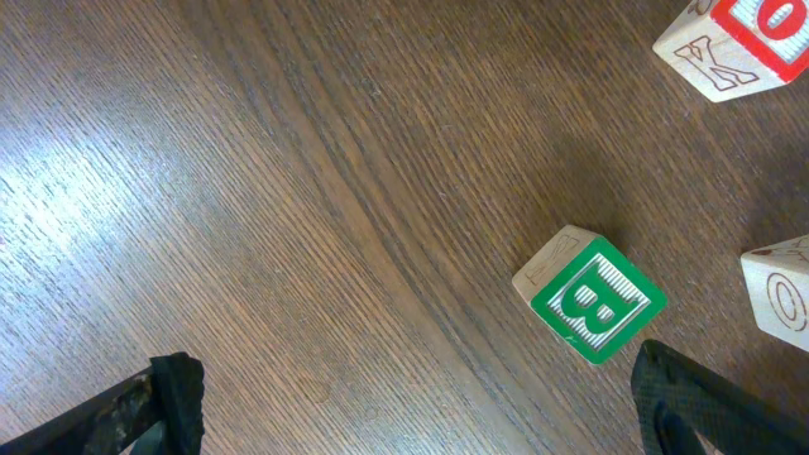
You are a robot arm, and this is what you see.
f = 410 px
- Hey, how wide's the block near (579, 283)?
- 0.050 m
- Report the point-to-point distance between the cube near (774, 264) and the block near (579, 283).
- 0.089 m
